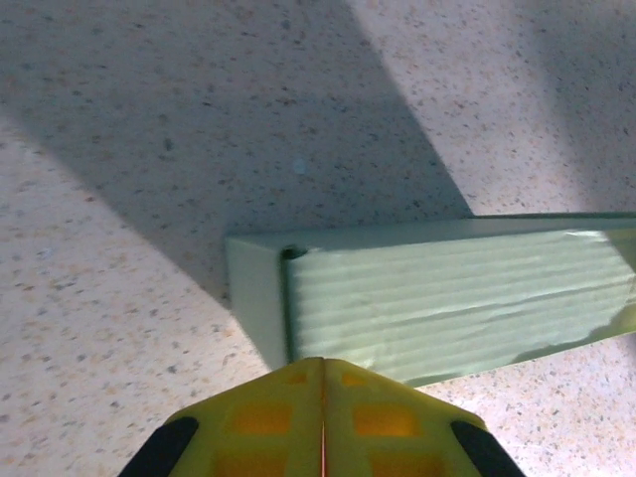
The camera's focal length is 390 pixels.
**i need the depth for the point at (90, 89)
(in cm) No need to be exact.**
17 cm or so.

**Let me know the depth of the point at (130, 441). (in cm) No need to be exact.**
The depth is 18 cm.

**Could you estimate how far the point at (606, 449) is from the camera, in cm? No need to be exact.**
Looks like 29 cm.

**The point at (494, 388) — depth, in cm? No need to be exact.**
25 cm or so.

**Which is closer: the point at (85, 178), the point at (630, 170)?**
The point at (85, 178), I think.

